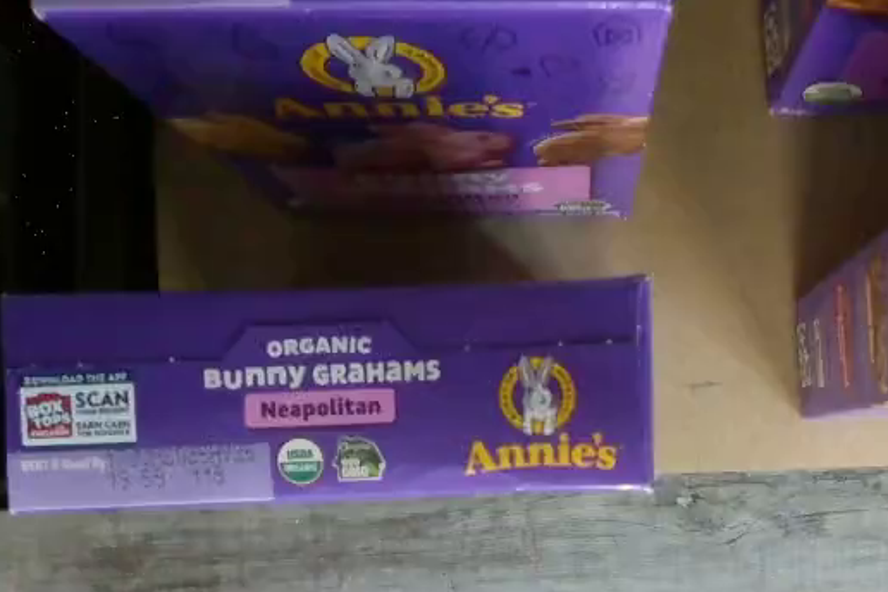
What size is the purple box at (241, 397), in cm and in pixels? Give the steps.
Real span ≈ 13.5 cm
Edges: (8, 404), (651, 386)
Span in pixels = √((651 − 8)² + (404 − 386)²) = 643 px
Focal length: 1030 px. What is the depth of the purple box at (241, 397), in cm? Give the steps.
Depth = focal length × real span ÷ span in pixels = 1030 × 13.5 ÷ 643 = 21.6 cm
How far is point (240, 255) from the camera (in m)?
0.423
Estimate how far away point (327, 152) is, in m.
0.317
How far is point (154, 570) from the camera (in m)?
0.498
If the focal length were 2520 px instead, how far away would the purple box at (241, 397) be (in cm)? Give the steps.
Depth = focal length × real span ÷ span in pixels = 2520 × 13.5 ÷ 643 = 52.9 cm
